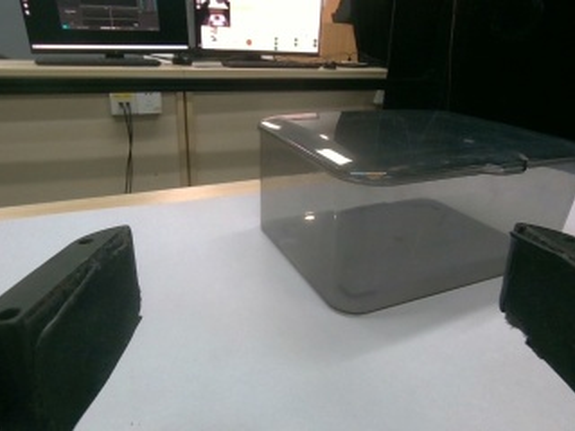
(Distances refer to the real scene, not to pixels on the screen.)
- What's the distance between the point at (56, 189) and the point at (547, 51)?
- 170.4 cm
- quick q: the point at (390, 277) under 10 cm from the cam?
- no
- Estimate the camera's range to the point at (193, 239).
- 35.1 cm
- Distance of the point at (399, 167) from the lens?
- 23.2 cm
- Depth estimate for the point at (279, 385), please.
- 20.8 cm
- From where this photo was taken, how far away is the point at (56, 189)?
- 135.0 cm
